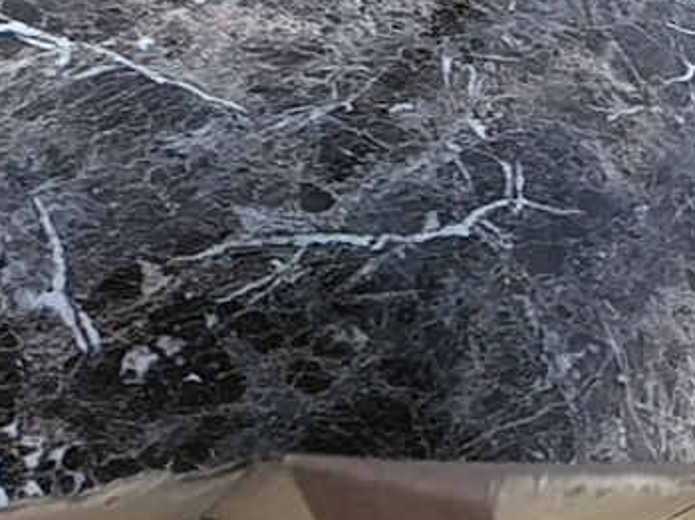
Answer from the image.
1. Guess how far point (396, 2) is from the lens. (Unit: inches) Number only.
15.5
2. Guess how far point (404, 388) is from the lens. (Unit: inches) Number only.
11.4
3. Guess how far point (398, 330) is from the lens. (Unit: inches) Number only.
11.8
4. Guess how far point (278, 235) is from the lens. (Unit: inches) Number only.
11.8
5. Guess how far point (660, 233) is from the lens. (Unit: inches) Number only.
15.6
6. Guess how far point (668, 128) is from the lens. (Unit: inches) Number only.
17.6
